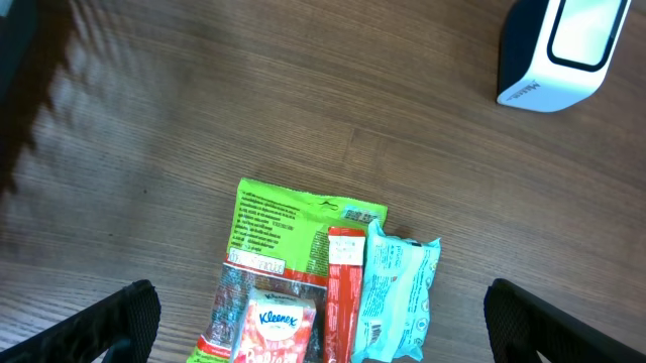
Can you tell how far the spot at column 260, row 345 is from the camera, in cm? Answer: Maybe 23.8 cm.
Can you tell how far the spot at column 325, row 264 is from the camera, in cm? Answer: Maybe 28.7 cm.
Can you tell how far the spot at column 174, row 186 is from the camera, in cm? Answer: Maybe 28.8 cm.
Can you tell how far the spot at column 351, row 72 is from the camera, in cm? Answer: Maybe 33.5 cm.
